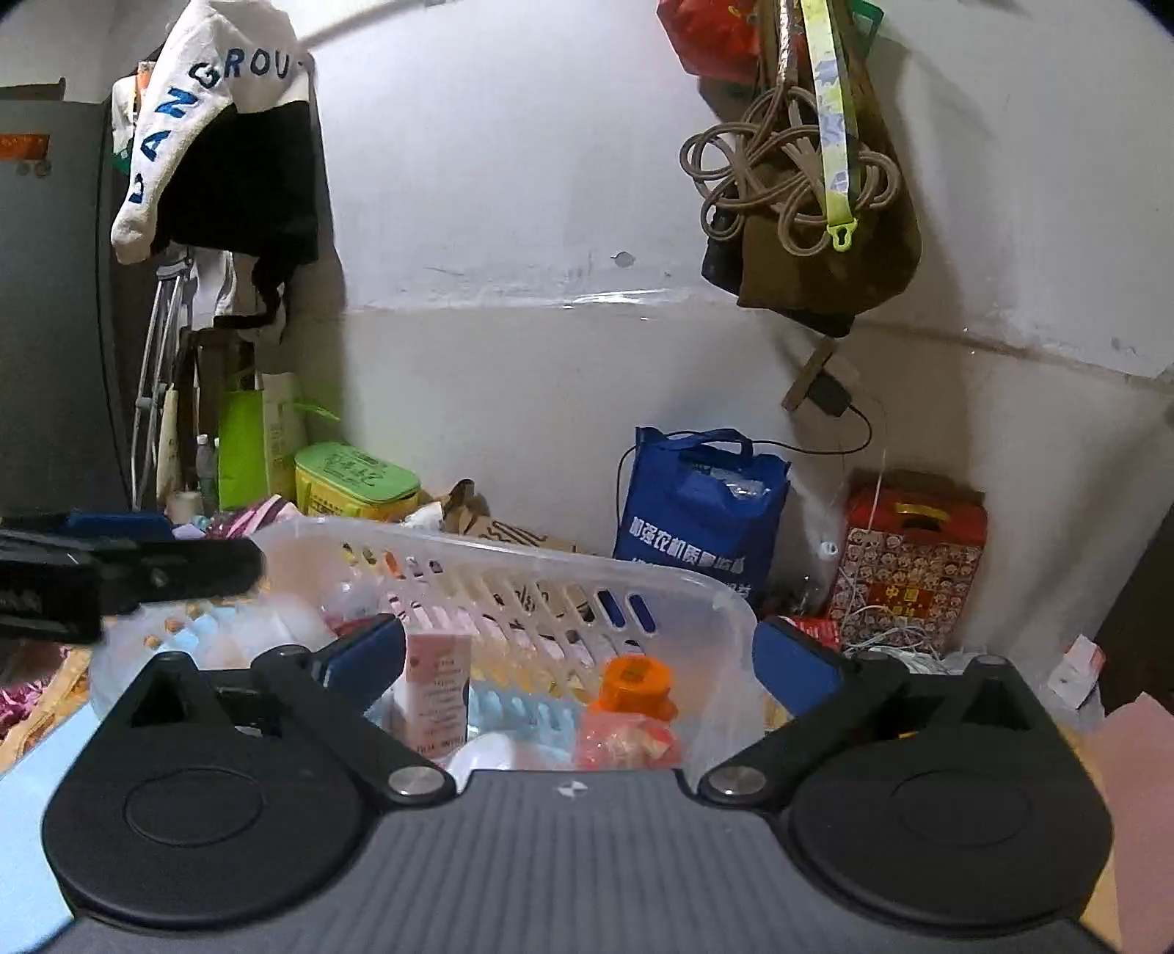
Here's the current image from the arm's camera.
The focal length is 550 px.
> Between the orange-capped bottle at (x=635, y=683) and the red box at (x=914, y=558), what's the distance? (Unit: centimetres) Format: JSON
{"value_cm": 76.6}
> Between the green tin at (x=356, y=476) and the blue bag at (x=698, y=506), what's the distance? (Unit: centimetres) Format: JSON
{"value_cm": 69.5}
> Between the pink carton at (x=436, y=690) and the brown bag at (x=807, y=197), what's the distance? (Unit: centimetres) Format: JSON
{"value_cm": 59.5}
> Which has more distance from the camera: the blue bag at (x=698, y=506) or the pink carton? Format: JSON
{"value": "blue bag"}
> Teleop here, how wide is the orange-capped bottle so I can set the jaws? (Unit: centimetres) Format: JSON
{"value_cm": 3.3}
